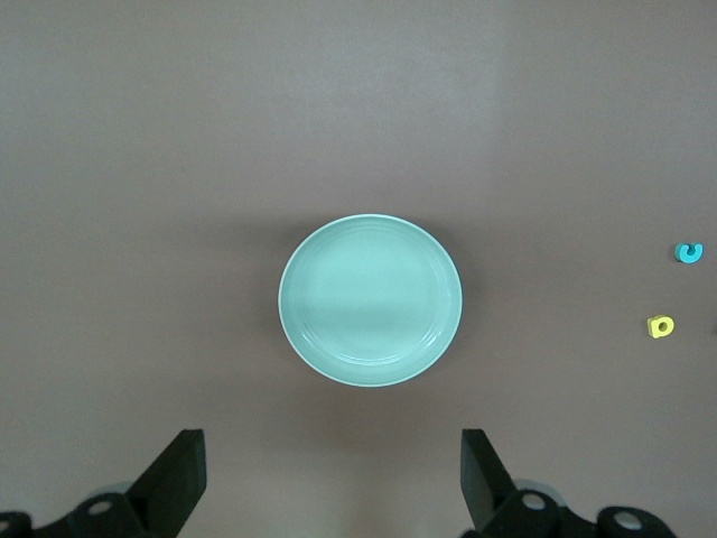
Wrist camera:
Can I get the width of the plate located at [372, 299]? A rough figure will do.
20 cm
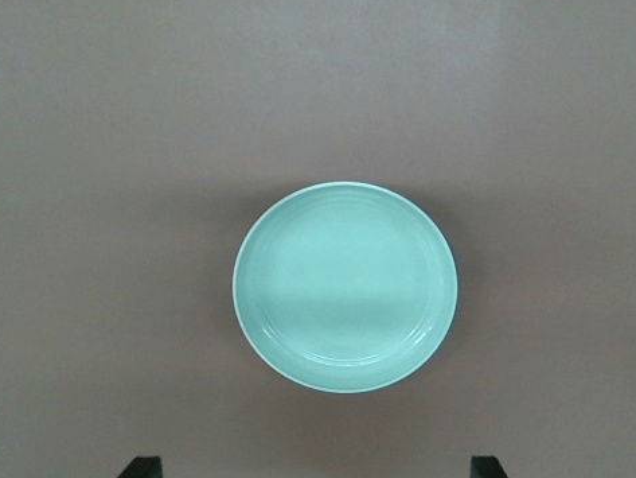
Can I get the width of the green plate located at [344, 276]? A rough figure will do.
20 cm
